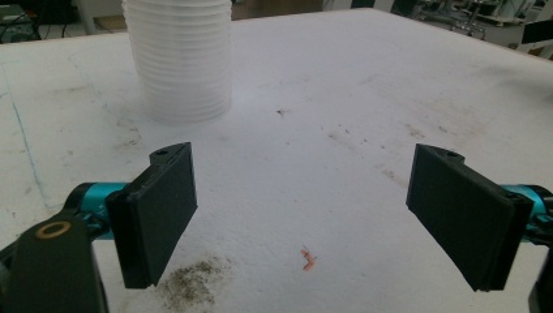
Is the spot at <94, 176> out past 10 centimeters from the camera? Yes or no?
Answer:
yes
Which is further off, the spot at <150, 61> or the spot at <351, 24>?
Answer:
Between the spot at <150, 61> and the spot at <351, 24>, the greater distance from the camera belongs to the spot at <351, 24>.
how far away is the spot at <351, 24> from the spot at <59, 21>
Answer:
The Euclidean distance from the spot at <59, 21> to the spot at <351, 24> measures 187.2 centimeters.
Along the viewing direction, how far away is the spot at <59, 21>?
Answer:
Looking through the camera, the spot at <59, 21> is about 163.5 centimeters away.
